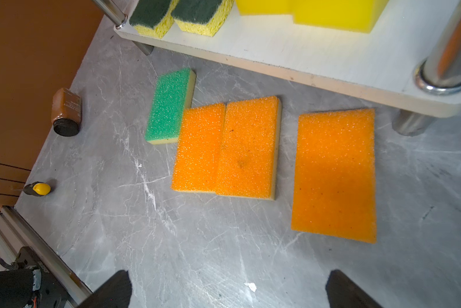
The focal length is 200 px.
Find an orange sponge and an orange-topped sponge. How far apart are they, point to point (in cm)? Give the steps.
Orange sponge: at (196, 165), depth: about 25.7 cm
Orange-topped sponge: at (333, 209), depth: about 17.7 cm
Gap across the image: about 14.5 cm
Depth gap = 25.7 - 17.7 = 8.0 cm
Total distance = sqrt(gap across the image^2 + depth gap^2) = sqrt(14.5^2 + 8.0^2) = 16.6 cm
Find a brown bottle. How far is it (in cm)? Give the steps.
Position in the image: (67, 100)
Edges: (66, 88), (66, 136)
Apparent size = 136 - 88 = 48 px
True size: about 11.2 cm
Depth = focal length * true size / apparent size = 200 * 11.2 / 48 = 46.7 cm
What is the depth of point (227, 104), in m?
0.287
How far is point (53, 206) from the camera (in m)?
0.420
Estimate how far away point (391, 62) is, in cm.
14.6
